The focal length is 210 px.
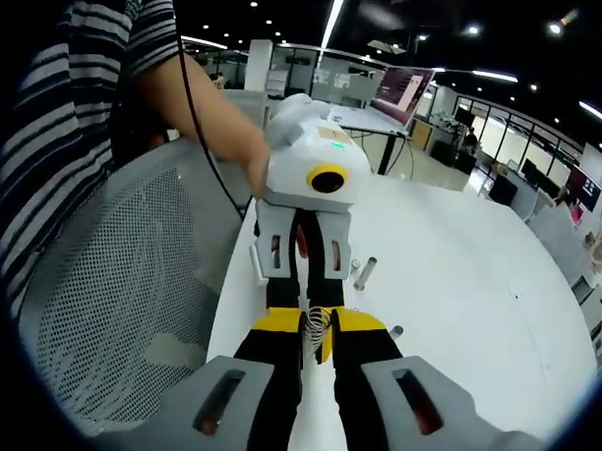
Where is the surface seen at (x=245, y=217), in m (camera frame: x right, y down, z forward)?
(-0.105, -0.015, 0.384)

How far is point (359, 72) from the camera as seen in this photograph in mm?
4270

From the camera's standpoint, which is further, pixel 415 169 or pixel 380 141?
pixel 380 141

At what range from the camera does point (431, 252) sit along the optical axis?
35.8 centimetres

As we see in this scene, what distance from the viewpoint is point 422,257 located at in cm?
34.3

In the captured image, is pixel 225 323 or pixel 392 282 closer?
pixel 225 323

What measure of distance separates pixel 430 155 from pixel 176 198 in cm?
532.1

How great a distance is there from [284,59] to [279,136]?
623.3 centimetres

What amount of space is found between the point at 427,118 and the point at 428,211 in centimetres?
542.1

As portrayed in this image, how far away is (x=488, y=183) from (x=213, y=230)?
551.9cm

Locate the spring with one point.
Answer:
(315, 326)

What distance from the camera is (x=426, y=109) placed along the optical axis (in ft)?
14.339

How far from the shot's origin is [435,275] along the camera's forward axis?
0.308m

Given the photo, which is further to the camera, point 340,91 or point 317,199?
point 340,91

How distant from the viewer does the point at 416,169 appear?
3.210 meters

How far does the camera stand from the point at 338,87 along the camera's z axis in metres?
4.534

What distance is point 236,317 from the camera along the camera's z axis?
225mm

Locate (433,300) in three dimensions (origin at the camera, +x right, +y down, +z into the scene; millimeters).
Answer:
(207, 120, 266)
